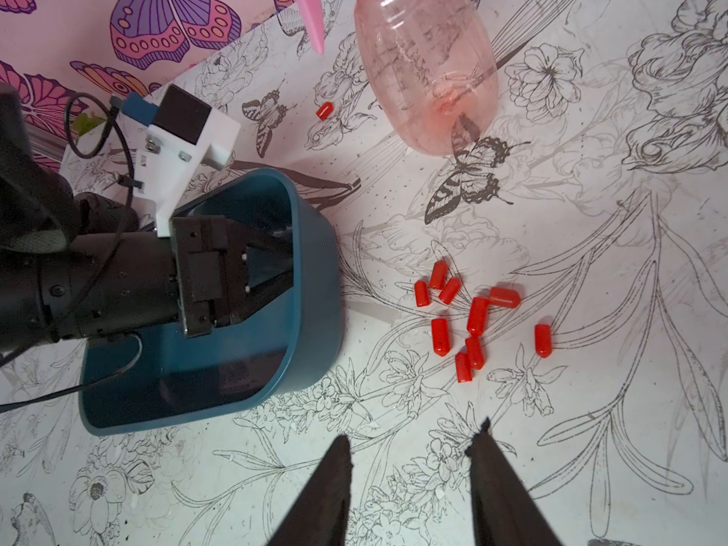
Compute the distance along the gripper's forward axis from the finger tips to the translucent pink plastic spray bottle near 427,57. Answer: About 6 inches, forward only.
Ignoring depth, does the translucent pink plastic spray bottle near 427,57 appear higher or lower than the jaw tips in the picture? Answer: In the picture, the translucent pink plastic spray bottle near 427,57 appears higher than the jaw tips.
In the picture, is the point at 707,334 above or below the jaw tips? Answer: The point at 707,334 appears above the jaw tips in the picture.
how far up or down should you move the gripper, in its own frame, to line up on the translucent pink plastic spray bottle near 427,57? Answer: It's 4 inches up.
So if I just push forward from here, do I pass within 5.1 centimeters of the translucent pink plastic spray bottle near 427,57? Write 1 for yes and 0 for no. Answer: 0
